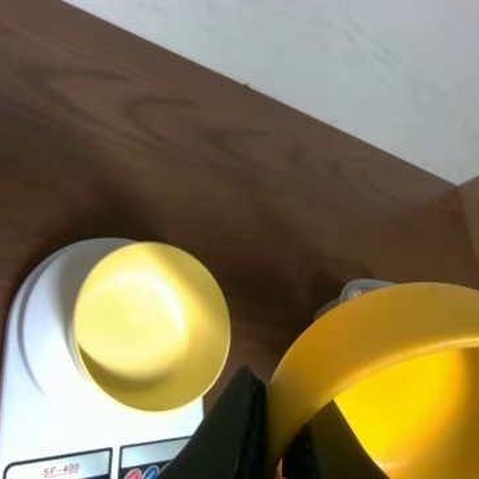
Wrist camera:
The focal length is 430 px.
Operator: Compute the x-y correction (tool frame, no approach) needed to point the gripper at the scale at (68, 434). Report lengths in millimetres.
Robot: 142 millimeters left, 176 millimeters down
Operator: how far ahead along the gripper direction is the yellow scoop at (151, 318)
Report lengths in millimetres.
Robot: ~212 millimeters
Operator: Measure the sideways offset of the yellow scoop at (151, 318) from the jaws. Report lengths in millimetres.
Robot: 101 millimeters left
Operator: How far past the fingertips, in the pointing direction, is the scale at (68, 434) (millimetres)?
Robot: ~133 millimeters
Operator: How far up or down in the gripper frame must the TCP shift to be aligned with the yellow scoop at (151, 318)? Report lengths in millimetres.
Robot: 137 millimeters down
